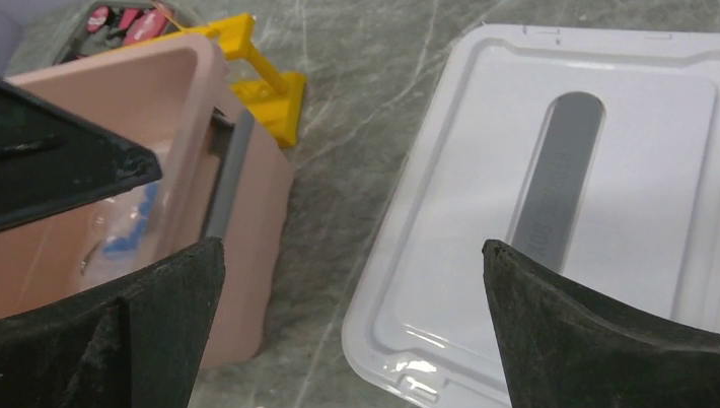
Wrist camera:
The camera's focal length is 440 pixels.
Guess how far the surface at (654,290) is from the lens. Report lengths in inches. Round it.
The camera is separated from the surface at (654,290) by 9 in.
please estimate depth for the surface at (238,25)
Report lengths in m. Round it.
The range from the camera to the surface at (238,25) is 0.36 m.
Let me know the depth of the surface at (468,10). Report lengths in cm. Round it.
The estimated depth of the surface at (468,10) from the camera is 39 cm.
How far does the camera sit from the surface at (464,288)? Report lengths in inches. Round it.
The range from the camera to the surface at (464,288) is 11 in.
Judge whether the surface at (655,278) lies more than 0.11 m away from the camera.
Yes
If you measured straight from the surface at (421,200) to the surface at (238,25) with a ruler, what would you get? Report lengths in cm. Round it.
distance from the surface at (421,200) to the surface at (238,25) is roughly 21 cm
